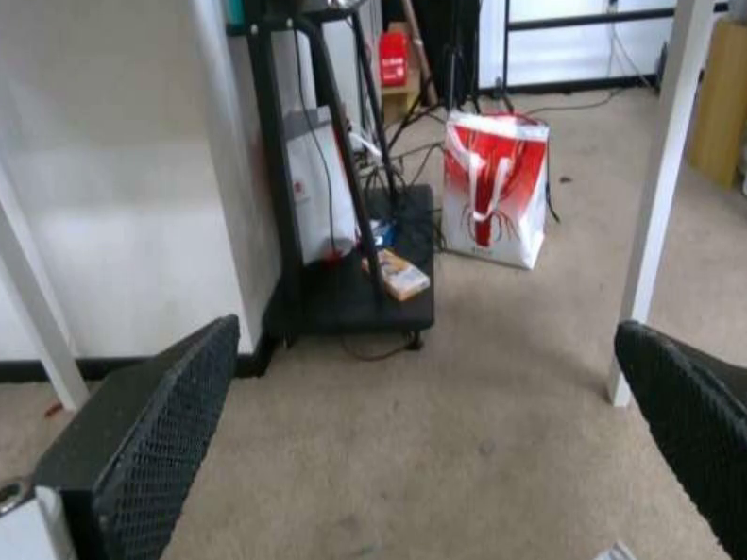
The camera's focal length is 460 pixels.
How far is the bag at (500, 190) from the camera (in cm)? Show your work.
Physical size ≈ 28.7 cm
Edge pixels: (444, 188), (546, 192)
Size in pixels = √((546 − 444)² + (192 − 188)²) = 102 px
Depth = focal length × physical size ÷ size in pixels = 460 × 28.7 ÷ 102 = 129.4 cm
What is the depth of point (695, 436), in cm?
9.1
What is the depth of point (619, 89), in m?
2.636
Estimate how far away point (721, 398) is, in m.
0.086
